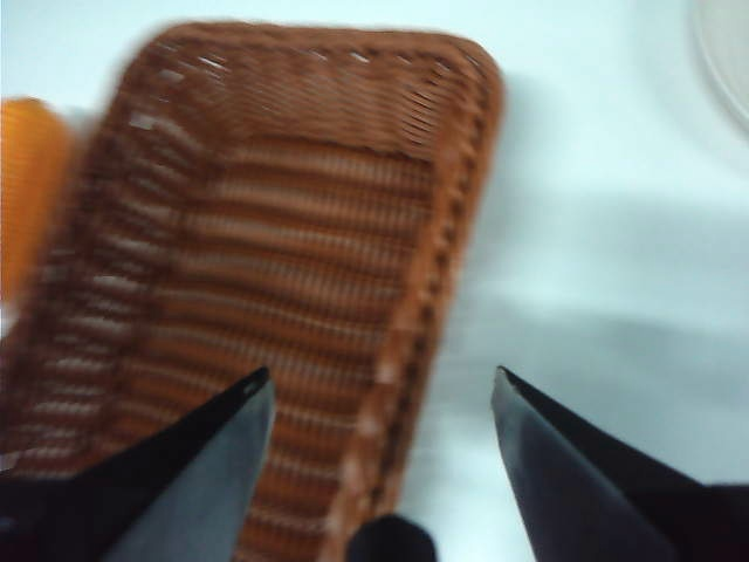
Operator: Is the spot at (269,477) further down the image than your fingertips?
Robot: yes
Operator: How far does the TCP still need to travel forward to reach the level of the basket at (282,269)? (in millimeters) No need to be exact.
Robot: about 157 millimeters
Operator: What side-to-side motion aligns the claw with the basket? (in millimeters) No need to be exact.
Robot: 54 millimeters left
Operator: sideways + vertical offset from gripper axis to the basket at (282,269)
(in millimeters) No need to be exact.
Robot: 54 millimeters left, then 24 millimeters down
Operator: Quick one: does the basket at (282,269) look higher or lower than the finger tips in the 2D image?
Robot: higher
